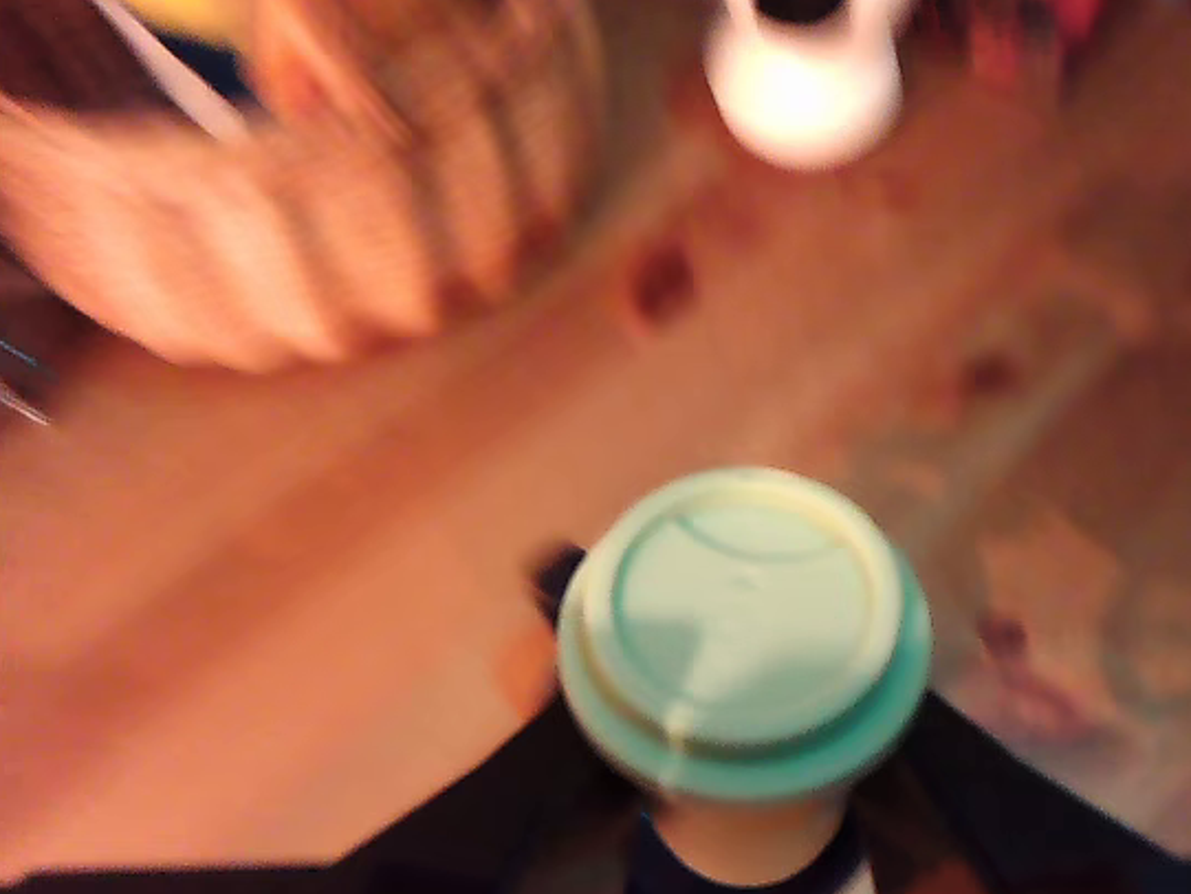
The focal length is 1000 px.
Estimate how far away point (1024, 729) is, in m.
0.321
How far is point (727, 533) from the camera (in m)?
0.094
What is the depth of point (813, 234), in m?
0.423
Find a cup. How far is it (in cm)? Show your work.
Pixel: (745, 639)
Edges: (613, 527), (862, 776)
Span in pixels = sqrt((862 - 613)^2 + (776 - 527)^2) = 352 px
Real span: about 3.1 cm
Depth = focal length * real span / span in pixels = 1000 * 3.1 / 352 = 8.8 cm
